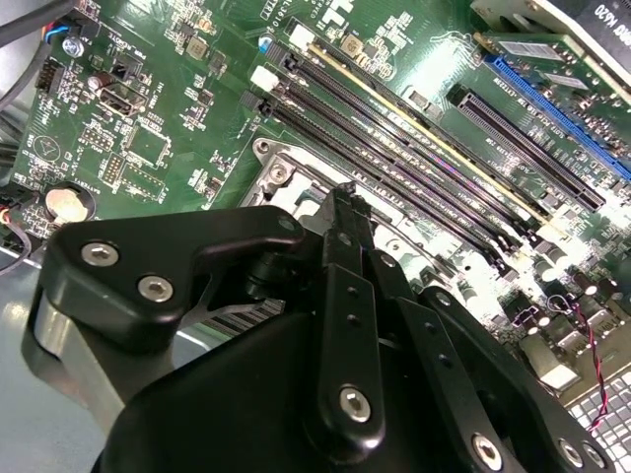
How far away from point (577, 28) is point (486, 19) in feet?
0.151

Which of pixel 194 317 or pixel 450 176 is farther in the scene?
pixel 450 176

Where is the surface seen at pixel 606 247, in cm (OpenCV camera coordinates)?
(15.5, 0.8, 20.5)

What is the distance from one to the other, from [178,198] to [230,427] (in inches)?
6.00

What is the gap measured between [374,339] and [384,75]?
0.123 meters

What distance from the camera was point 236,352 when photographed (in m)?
0.073

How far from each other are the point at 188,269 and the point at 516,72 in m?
0.146

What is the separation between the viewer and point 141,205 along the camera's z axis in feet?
0.643

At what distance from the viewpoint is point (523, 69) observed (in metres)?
0.142

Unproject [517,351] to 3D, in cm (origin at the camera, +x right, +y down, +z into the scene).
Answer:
(12.1, 7.0, 23.1)

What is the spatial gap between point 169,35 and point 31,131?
3.21 inches

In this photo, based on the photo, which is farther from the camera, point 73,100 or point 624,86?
point 73,100

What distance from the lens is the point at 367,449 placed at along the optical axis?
0.198 feet

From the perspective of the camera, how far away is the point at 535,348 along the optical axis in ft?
0.737

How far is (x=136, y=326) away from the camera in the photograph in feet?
0.221

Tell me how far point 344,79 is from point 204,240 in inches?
4.15

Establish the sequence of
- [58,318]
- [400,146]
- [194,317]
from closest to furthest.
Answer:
[58,318]
[194,317]
[400,146]

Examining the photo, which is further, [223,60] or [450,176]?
[450,176]

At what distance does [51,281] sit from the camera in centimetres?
6.9

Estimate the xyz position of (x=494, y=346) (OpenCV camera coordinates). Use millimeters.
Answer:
(50, 31, 107)

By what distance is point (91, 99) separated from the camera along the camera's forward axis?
0.171 m

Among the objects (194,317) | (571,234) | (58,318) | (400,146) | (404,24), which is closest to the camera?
(58,318)

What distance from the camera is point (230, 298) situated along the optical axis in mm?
107
